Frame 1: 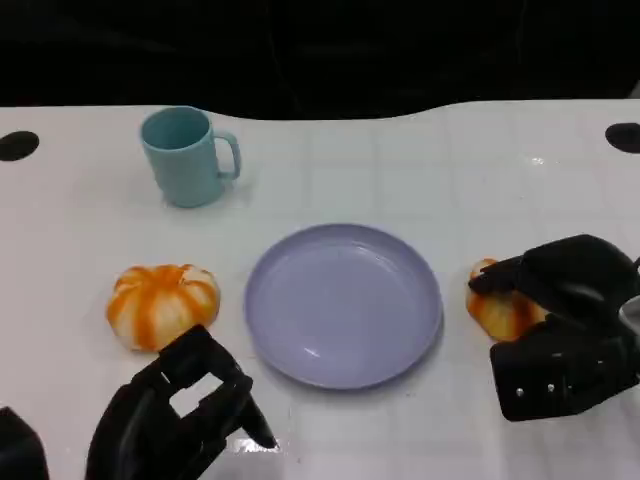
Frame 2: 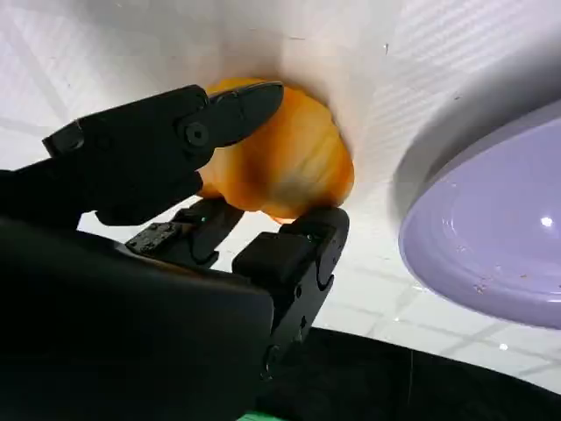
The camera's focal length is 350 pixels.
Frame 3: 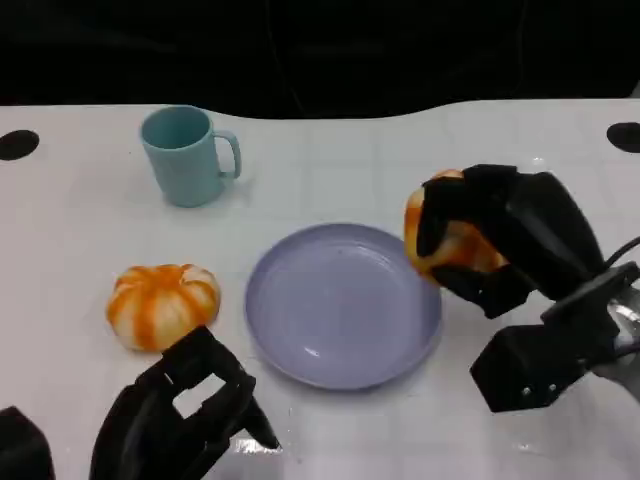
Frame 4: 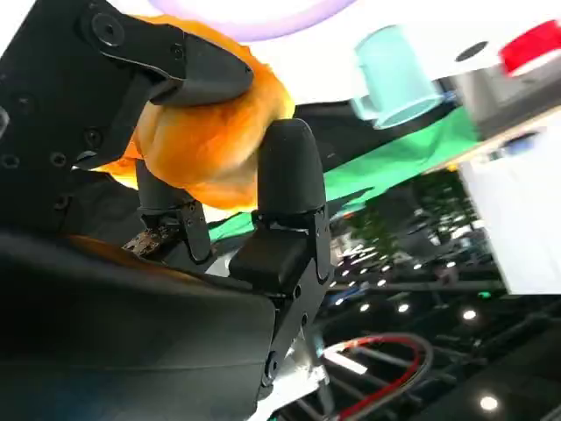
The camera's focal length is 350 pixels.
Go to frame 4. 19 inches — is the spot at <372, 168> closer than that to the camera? no
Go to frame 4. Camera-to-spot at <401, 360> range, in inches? 165.9 inches
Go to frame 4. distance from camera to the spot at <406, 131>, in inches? 39.3 inches
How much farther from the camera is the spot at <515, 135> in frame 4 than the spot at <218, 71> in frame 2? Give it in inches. 68.5 inches
